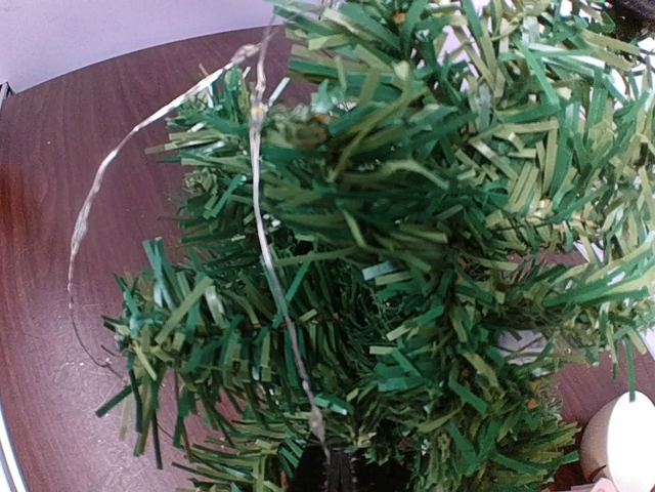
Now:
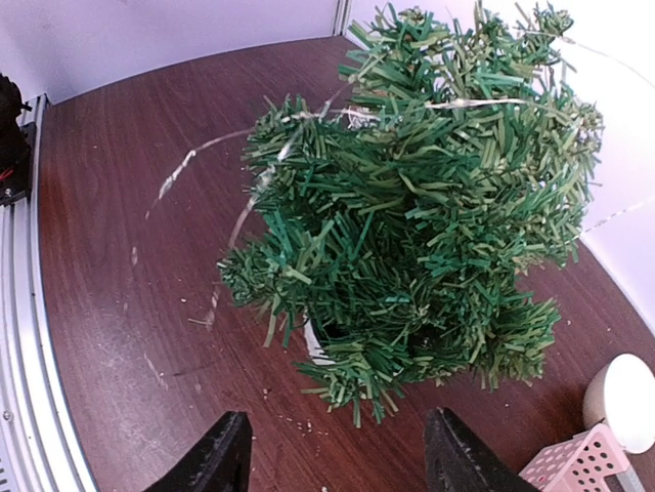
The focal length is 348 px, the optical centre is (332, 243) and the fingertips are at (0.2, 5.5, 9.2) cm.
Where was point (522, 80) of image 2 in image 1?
[601, 65]
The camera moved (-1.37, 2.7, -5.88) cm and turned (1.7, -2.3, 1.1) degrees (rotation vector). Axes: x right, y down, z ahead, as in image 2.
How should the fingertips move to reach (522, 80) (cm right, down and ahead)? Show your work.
In image 1: (601, 65)
Lens distortion: too large to triangulate
Estimated depth ≈ 10.6 cm
Right of the camera ≈ 7.1 cm
Down from the camera ≈ -6.0 cm
Offset = (right, down, depth) - fingertips = (7.1, -6.0, 10.6) - (0.2, 5.5, 9.2) = (6.9, -11.5, 1.4) cm
Would the fingertips close on that exact spot? no
